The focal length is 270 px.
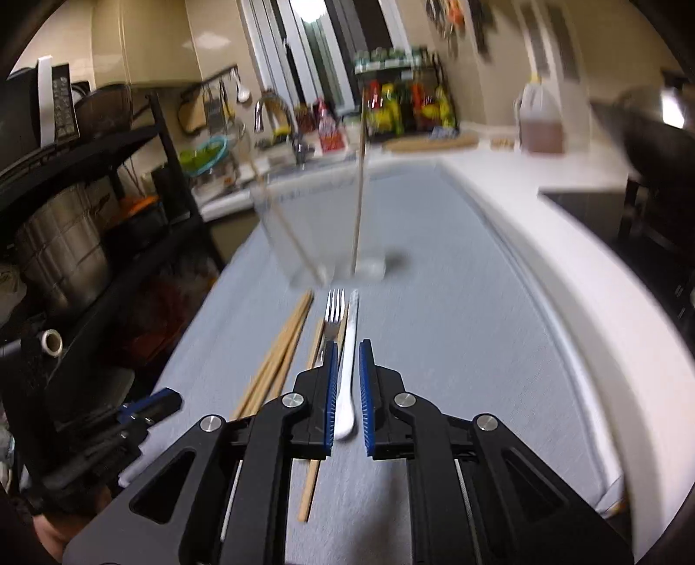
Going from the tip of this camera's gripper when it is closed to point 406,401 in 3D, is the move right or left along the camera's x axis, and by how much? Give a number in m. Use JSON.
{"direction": "right", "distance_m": 0.017}

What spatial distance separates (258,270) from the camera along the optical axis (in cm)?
45.4

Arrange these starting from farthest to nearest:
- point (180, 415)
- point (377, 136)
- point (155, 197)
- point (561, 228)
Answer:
1. point (377, 136)
2. point (155, 197)
3. point (561, 228)
4. point (180, 415)

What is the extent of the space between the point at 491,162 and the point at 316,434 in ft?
2.22

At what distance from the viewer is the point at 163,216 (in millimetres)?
713

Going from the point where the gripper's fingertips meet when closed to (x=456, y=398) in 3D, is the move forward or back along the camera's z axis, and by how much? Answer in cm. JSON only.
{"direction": "forward", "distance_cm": 6.1}

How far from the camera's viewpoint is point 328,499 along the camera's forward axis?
14.7 centimetres

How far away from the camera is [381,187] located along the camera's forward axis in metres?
0.65

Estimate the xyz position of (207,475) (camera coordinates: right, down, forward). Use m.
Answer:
(-0.034, 0.047, 0.046)

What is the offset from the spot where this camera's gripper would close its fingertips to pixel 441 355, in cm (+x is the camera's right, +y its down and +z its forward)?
(8.5, 2.9, 10.0)

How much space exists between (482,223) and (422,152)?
452mm

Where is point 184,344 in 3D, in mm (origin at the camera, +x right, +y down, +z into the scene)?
(-238, 88, 329)

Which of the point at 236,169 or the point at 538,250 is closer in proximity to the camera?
the point at 538,250

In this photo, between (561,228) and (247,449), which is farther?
(561,228)

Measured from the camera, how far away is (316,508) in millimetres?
141

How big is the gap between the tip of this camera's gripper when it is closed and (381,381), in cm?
4.0

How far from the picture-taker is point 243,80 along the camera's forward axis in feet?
3.23

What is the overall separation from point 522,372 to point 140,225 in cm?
92.9

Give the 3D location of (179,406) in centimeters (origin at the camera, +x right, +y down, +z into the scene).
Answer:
(-14.0, 10.1, 17.2)

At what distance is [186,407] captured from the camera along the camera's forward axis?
0.23 metres

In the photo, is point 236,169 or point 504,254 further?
point 236,169

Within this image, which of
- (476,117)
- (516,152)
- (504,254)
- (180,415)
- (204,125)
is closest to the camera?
(180,415)

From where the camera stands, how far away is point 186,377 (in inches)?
10.84

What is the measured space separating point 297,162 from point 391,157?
562mm

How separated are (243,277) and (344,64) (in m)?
1.23

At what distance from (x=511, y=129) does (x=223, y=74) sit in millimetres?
1358

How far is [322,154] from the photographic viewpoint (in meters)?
1.16
